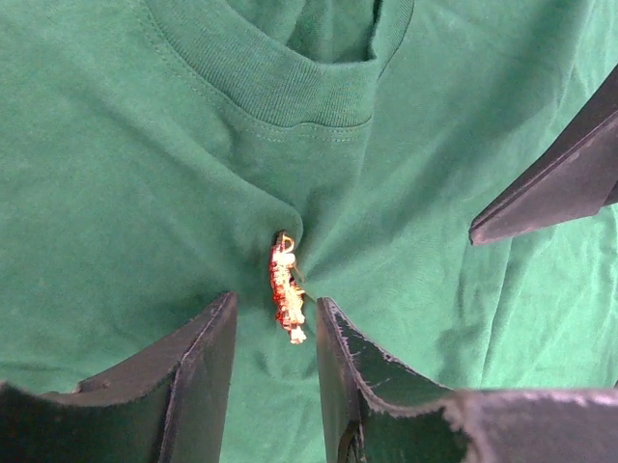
Prompt: At what distance from the camera does the collar located at <288, 82> appear?
Response: 149 mm

Prompt: At what distance from the camera does the point at <88, 240> appear?
Response: 138 mm

Prompt: At what distance from the camera does the point at <166, 220> appear?
Response: 151 mm

Prompt: At what distance from the camera does the point at <24, 169> appear?
Response: 125 mm

Prompt: At what distance from the camera does the point at <570, 357> appear?
Response: 377 mm

Prompt: At what distance from the camera does the point at <318, 197> appear?
Response: 182 mm

Prompt: Give me the range from the camera to the point at <261, 181>.
Response: 168 mm

Prompt: the depth at the point at <242, 126>?
Response: 151 mm

